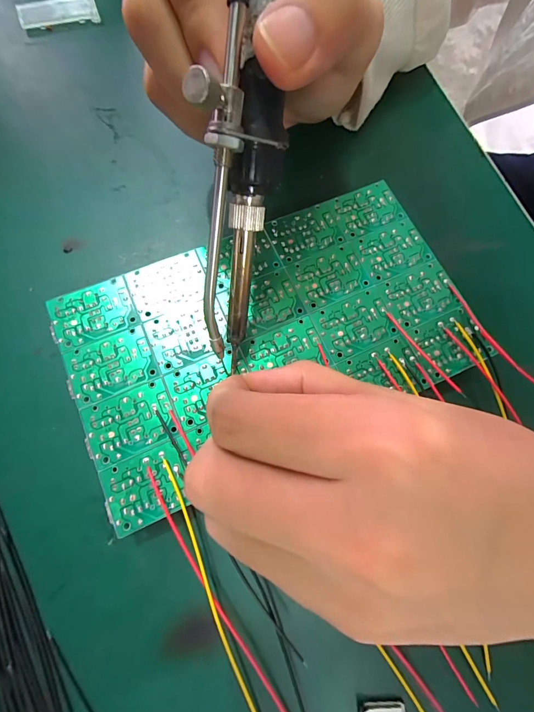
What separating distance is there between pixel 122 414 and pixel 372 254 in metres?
0.134

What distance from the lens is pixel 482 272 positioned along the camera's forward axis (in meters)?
0.174

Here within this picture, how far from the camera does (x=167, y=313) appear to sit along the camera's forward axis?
144mm

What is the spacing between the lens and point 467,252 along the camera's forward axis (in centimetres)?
17.6

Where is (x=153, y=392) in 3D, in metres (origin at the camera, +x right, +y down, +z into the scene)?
(-0.047, 0.015, 0.135)

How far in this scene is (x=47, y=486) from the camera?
5.33 inches

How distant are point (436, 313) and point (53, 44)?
278mm

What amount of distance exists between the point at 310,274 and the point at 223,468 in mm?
101

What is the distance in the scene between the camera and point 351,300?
5.92 inches

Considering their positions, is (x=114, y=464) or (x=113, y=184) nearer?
(x=114, y=464)

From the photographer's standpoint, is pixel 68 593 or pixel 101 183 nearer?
pixel 68 593

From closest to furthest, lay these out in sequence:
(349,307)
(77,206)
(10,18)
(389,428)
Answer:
(389,428), (349,307), (77,206), (10,18)

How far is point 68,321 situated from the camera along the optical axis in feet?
0.455

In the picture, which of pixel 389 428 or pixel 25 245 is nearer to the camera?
pixel 389 428

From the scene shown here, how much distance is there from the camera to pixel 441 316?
15.0cm

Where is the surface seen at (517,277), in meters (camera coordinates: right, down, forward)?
(0.135, -0.043, 0.176)

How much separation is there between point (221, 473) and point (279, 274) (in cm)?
9.8

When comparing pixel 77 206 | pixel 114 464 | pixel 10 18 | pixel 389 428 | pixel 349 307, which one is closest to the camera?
pixel 389 428

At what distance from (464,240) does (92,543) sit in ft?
0.759

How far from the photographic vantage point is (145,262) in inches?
6.48

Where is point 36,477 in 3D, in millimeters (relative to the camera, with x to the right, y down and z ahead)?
(-96, 50, 136)

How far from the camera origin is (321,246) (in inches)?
6.17

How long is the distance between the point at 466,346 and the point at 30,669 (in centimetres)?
21.2
